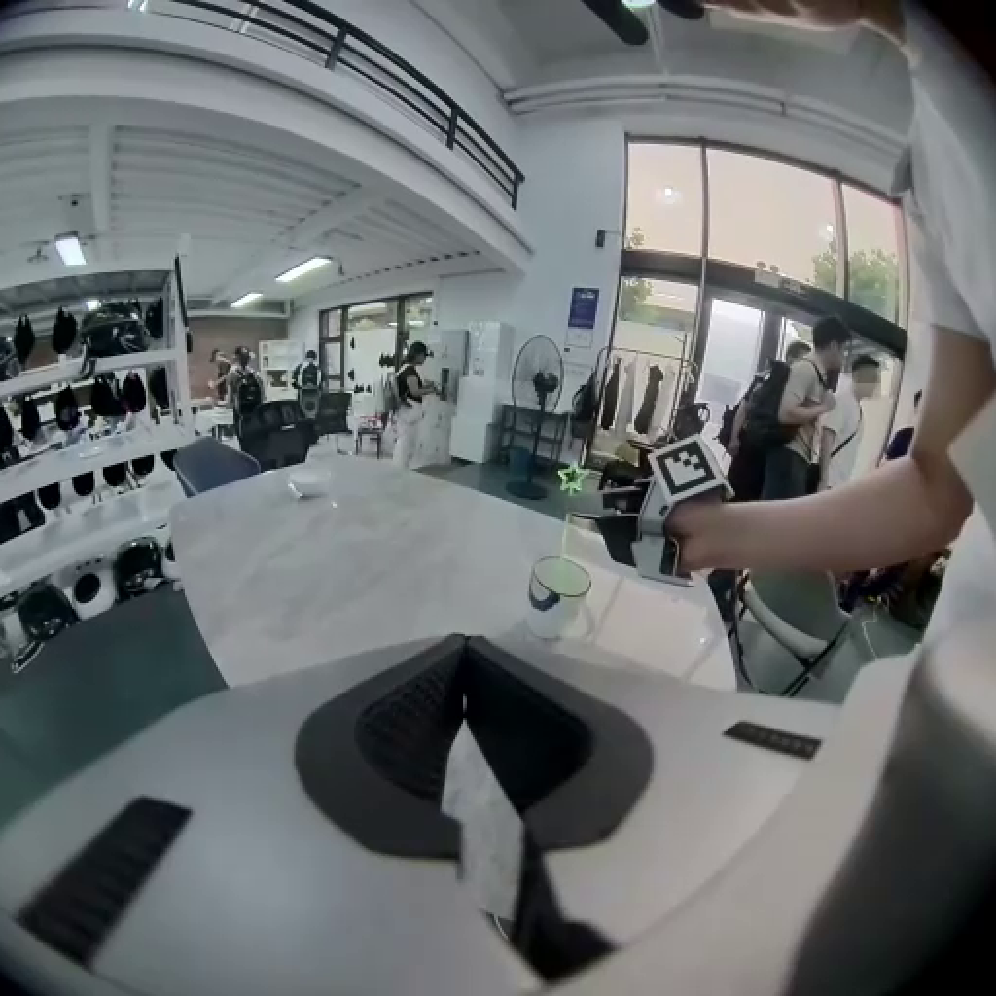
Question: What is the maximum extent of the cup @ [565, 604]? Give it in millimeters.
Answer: Approximately 112 mm.

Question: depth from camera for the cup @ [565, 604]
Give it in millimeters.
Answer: It's about 335 mm away.

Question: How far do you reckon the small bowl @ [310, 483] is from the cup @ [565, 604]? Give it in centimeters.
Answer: I get 63.0 cm.

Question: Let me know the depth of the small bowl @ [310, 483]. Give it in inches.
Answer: That's 26.9 in.

